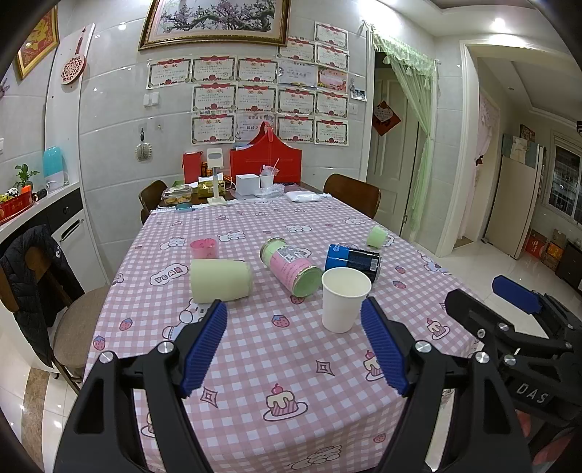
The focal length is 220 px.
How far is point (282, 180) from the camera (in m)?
1.29
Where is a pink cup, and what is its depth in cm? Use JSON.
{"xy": [204, 248], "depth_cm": 42.5}
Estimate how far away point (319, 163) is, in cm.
154.9
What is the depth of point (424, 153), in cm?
190.3
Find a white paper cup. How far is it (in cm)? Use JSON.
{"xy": [346, 286], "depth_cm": 34.6}
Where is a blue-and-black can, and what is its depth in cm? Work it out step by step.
Pixel: (340, 257)
Edges: (326, 257), (380, 268)
Span in the image = sqrt((380 - 326)^2 + (268 - 257)^2) = 55 px
Physical span: about 11.1 cm
Depth = focal length * physical span / span in the image = 220 * 11.1 / 55 = 44.4 cm
